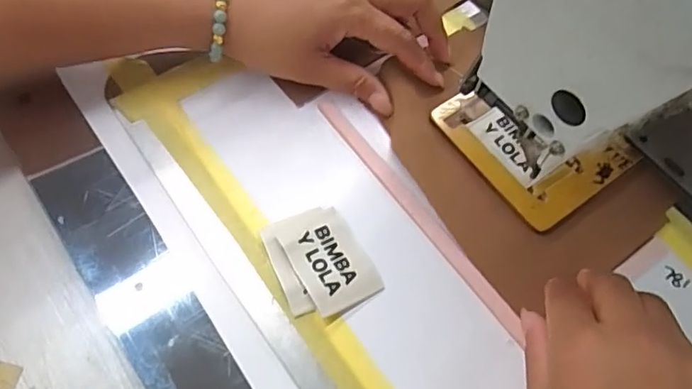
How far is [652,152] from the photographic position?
353mm

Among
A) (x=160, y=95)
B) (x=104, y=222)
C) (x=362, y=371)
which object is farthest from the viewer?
(x=160, y=95)

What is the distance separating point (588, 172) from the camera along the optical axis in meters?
0.354

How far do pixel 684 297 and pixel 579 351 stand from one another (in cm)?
14.2

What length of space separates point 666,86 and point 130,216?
0.912 feet

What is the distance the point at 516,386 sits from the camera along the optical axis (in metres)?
0.298

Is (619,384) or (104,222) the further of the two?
(104,222)

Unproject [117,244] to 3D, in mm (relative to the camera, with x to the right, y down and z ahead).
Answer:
(-131, 29, 320)

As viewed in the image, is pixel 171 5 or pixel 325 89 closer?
pixel 171 5

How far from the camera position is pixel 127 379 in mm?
303

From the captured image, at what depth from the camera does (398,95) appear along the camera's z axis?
36.2 cm

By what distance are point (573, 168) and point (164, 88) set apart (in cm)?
27.0

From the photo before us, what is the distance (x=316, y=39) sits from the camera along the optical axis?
0.348 meters

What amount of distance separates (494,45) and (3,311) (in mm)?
306

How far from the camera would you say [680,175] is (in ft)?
1.136

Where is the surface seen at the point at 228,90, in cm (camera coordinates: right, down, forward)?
(-7.8, -6.9, 37.1)

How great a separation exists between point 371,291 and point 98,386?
0.156 m

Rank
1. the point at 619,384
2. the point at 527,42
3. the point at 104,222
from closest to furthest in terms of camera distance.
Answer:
the point at 619,384 → the point at 527,42 → the point at 104,222

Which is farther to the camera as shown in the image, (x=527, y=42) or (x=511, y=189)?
(x=511, y=189)

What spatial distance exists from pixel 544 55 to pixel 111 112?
10.44 inches

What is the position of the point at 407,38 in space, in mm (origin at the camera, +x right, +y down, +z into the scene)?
(39, -98, 354)

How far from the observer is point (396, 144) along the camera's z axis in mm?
354

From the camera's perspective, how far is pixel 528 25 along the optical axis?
245mm
